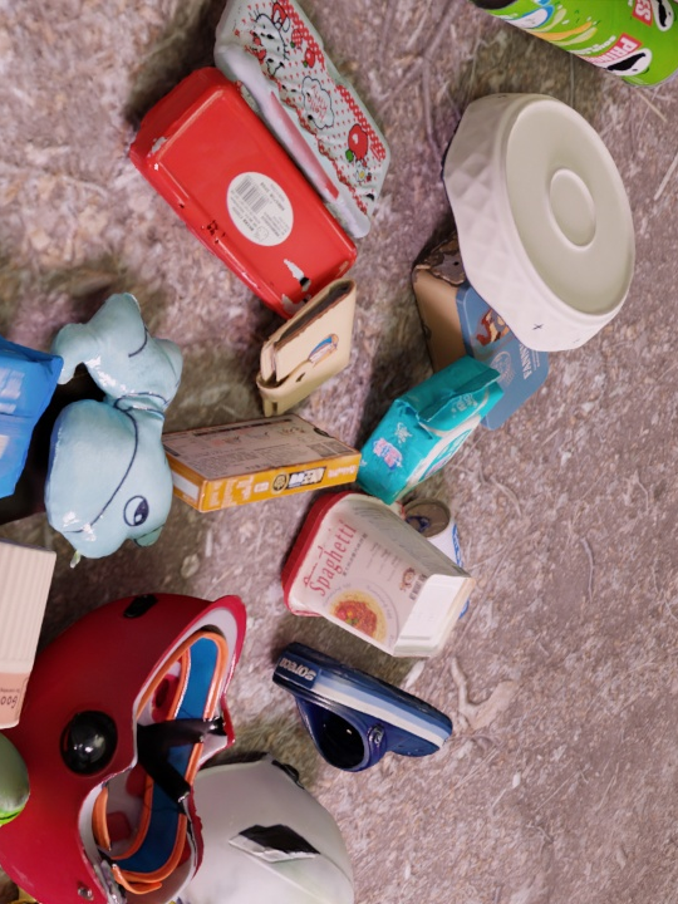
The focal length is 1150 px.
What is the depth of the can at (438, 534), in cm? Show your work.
Opposite edges: (403, 509), (463, 562)
Real span: about 7.5 cm
Apparent span = sqrt((463 - 403)^2 + (562 - 509)^2) = 80 px
Distance from the camera = focal length * real span / apparent span = 1150 * 7.5 / 80 = 107.8 cm
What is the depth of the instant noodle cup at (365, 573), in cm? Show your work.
Opposite edges: (294, 540), (462, 613)
Real span: about 15.2 cm
Apparent span = sqrt((462 - 294)^2 + (613 - 540)^2) = 183 px
Distance from the camera = focal length * real span / apparent span = 1150 * 15.2 / 183 = 95.5 cm
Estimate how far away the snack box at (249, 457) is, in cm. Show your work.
Opposite edges: (172, 484), (357, 450)
Real span: about 13.4 cm
Apparent span = sqrt((357 - 172)^2 + (484 - 450)^2) = 188 px
Distance from the camera = focal length * real span / apparent span = 1150 * 13.4 / 188 = 82.0 cm
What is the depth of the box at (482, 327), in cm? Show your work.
Opposite edges: (415, 264), (523, 402)
Real span: about 14.7 cm
Apparent span = sqrt((523 - 415)^2 + (402 - 264)^2) = 175 px
Distance from the camera = focal length * real span / apparent span = 1150 * 14.7 / 175 = 96.6 cm
